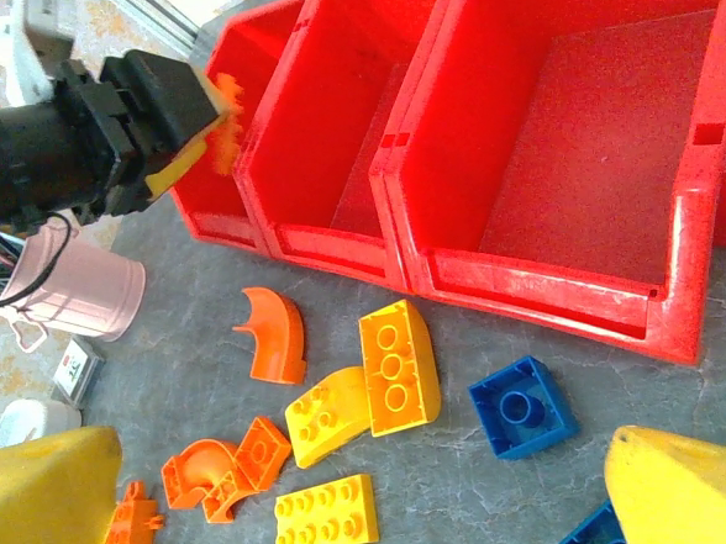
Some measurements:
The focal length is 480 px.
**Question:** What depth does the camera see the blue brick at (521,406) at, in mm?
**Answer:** 205 mm

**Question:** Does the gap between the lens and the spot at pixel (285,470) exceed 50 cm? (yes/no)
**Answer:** No

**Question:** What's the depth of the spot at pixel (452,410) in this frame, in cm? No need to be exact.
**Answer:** 24 cm

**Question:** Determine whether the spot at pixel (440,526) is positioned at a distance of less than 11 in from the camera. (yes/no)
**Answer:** Yes

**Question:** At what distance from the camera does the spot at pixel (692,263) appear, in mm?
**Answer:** 144 mm

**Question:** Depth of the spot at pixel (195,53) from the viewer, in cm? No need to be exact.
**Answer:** 66 cm

